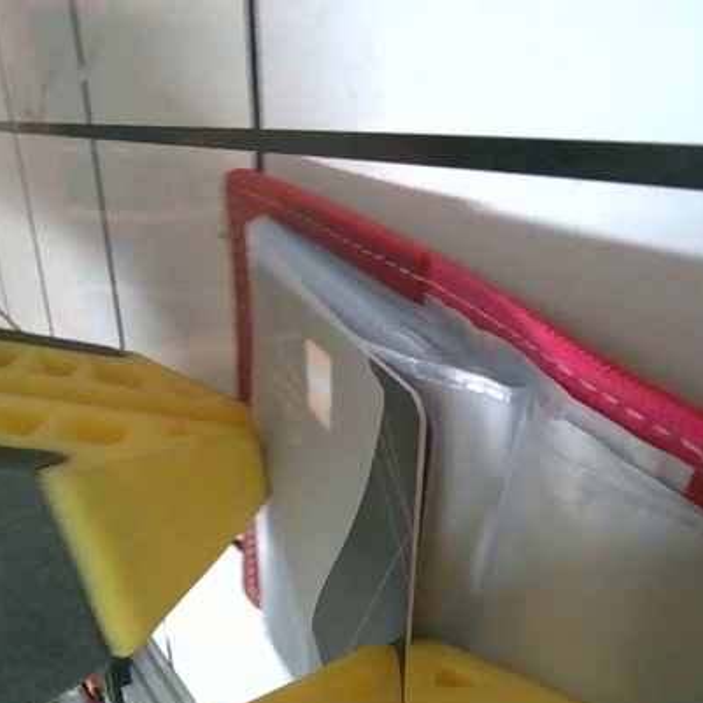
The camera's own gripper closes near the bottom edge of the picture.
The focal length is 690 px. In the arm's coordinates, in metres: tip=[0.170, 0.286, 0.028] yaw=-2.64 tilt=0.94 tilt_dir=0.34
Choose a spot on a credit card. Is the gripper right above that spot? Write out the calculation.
Credit card: pixel (340, 526)
Spot straight below the gripper: (504, 630)
Gap right in the image ≈ -0.023 m
Gap up in the image ≈ 0.012 m
Image right, in the arm's axes = (cos(yaw), sin(yaw)) = (cos(-2.64), sin(-2.64)) = (-0.877, -0.481)
Image up, in the arm's axes = (-sin(yaw), cos(yaw)) = (0.481, -0.877)
Move = gap right × image right + gap up × image up = -0.023 × (-0.877, -0.481) + 0.012 × (0.481, -0.877) = (0.026, 0.001) m
Goal = tip + move = (0.170, 0.286) + (0.026, 0.001) = (0.196, 0.287) m
Length of the move = √(0.026² + 0.001²) = 0.026 m
Lined up (within 0.02 m)? 0.026 ≥ 0.02, so no
